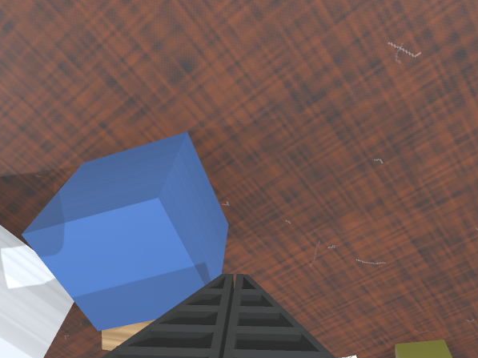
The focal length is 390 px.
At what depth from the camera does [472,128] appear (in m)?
0.161

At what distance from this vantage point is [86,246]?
13.8 centimetres

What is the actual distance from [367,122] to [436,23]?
4.3cm

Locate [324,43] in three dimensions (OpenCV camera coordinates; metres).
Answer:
(0.032, -0.051, 0.148)

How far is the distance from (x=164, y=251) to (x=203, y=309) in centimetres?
4.1

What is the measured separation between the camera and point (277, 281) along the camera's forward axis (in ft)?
0.696

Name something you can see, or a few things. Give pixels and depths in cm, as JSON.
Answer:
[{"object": "cube", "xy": [133, 232], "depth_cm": 13.3}, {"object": "block", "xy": [5, 299], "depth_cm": 18.5}]

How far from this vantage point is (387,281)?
0.680 feet

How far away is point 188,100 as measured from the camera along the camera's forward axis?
0.536 ft

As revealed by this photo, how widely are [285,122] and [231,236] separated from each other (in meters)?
0.067

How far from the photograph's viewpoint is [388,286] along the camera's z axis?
0.209m

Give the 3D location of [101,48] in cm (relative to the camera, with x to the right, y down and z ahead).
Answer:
(-5.4, -5.1, 15.5)

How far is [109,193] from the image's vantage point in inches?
5.58

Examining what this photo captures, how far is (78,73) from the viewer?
16.1cm

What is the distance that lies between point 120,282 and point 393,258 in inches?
5.31
